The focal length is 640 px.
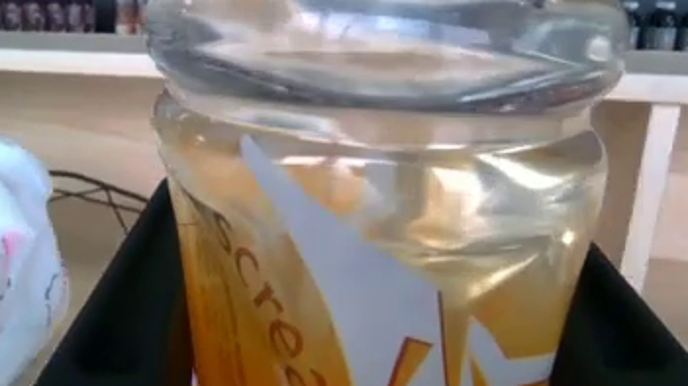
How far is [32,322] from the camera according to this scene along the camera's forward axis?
0.361m

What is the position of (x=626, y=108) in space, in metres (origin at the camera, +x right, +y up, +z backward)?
(0.203, 0.061, -0.477)

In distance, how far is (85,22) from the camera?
1927 millimetres

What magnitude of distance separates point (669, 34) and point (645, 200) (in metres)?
1.468

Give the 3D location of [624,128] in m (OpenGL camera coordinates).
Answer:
(0.202, 0.047, -0.478)

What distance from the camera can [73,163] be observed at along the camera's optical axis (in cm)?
65.4

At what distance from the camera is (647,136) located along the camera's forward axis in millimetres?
442

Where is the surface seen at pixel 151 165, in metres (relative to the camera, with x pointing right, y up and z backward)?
(-0.195, 0.027, -0.637)

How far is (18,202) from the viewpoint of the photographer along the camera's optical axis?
1.363 ft

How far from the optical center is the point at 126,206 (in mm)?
626

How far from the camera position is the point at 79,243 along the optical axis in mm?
566

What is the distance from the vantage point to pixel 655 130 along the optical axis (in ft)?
1.443

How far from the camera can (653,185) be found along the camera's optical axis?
0.449 meters

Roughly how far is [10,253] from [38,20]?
1.789 metres
